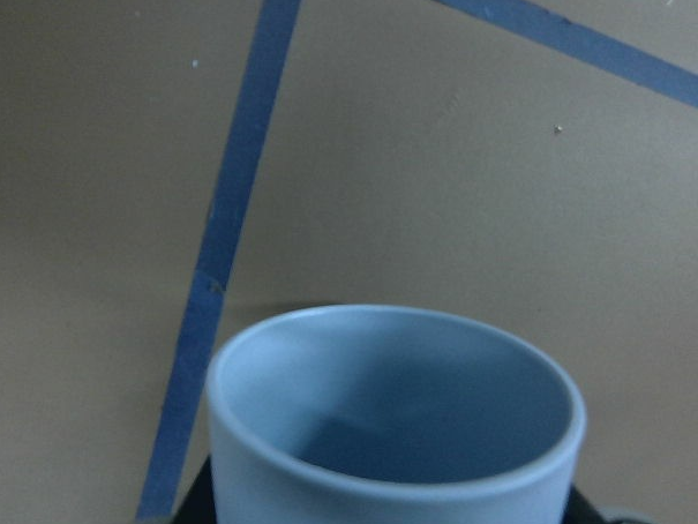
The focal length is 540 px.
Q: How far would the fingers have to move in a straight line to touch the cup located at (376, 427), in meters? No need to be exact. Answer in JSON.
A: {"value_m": 0.01}
